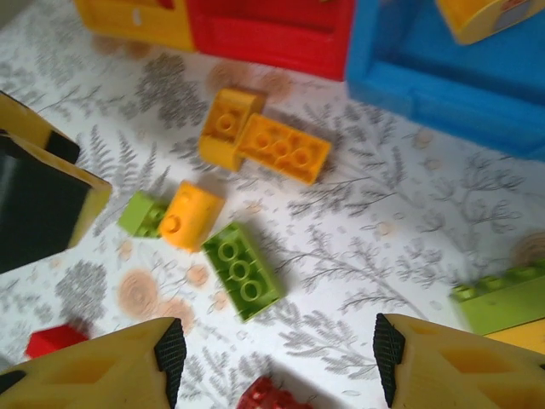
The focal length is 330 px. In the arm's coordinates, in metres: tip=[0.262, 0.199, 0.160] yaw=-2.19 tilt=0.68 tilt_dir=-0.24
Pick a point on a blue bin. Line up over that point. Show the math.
Blue bin: pixel (479, 93)
Spot straight below the gripper: (337, 291)
Error right in the image ≈ 0.086 m
Error up in the image ≈ 0.105 m
Image right, in the arm's axes = (cos(yaw), sin(yaw)) = (cos(-2.19), sin(-2.19)) = (-0.580, -0.814)
Image up, in the arm's axes = (-sin(yaw), cos(yaw)) = (0.814, -0.580)
Move = error right * image right + error up * image up = 0.086 * (-0.580, -0.814) + 0.105 * (0.814, -0.580) = (0.036, -0.131) m
Goal = tip + move = (0.262, 0.199) + (0.036, -0.131) = (0.298, 0.068) m
Distance to move = sqrt(0.036^2 + (-0.131)^2) = 0.136 m
Already lined up (within 0.02 m)? 0.136 >= 0.02, so no
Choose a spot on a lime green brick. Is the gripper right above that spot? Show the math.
Lime green brick: pixel (252, 285)
Spot straight below the gripper: (337, 291)
Error right in the image ≈ -0.056 m
Error up in the image ≈ 0.006 m
Image right, in the arm's axes = (cos(yaw), sin(yaw)) = (cos(-2.19), sin(-2.19)) = (-0.580, -0.814)
Image up, in the arm's axes = (-sin(yaw), cos(yaw)) = (0.814, -0.580)
Move = error right * image right + error up * image up = -0.056 * (-0.580, -0.814) + 0.006 * (0.814, -0.580) = (0.037, 0.042) m
Goal = tip + move = (0.262, 0.199) + (0.037, 0.042) = (0.299, 0.241) m
Distance to move = sqrt(0.037^2 + 0.042^2) = 0.056 m
Lined up (within 0.02 m)? 0.056 >= 0.02, so no
